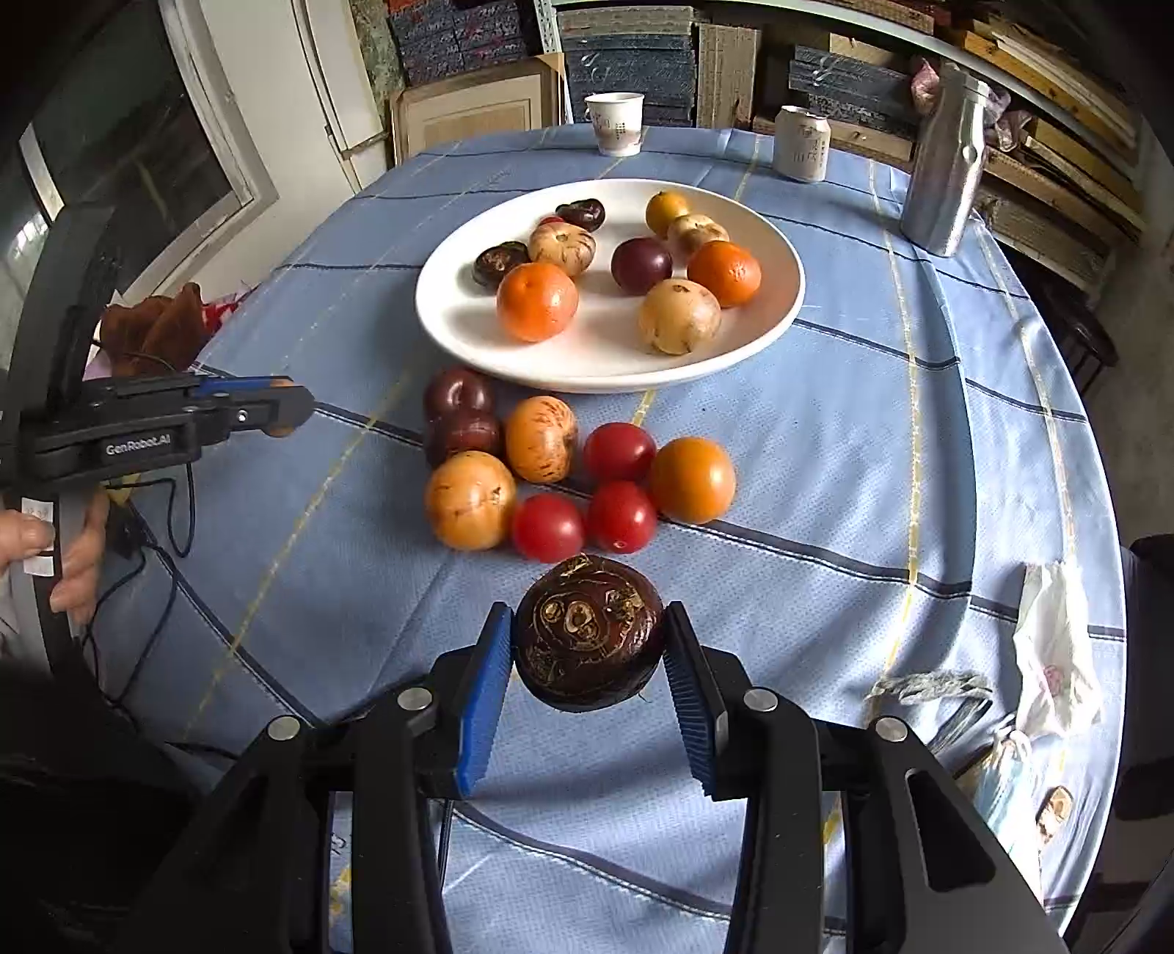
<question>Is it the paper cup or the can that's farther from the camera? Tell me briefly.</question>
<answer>I'd go with the paper cup.</answer>
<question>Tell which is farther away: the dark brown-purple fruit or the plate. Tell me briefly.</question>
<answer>The plate sits farther back.</answer>
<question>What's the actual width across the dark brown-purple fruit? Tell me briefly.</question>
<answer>I'd put it at 38 mm.</answer>
